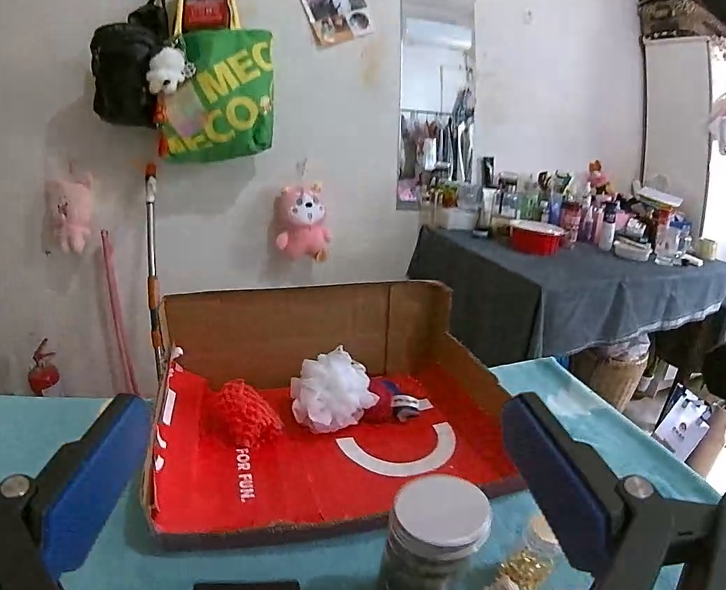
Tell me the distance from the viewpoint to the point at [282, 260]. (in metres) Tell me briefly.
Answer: The point at [282, 260] is at a depth of 1.411 m.
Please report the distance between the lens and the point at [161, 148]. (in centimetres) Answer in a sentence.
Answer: In camera coordinates, the point at [161, 148] has a depth of 103.0 cm.
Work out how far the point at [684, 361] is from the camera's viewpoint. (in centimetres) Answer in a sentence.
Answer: The z-distance from the camera to the point at [684, 361] is 142.5 cm.
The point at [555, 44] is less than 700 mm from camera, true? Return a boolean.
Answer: false
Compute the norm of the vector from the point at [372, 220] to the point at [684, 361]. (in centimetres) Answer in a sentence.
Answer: The segment joining the point at [372, 220] and the point at [684, 361] has a length of 144.9 cm.
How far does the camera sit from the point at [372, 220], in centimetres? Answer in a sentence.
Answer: From the viewpoint of this photo, the point at [372, 220] is 145.5 cm away.
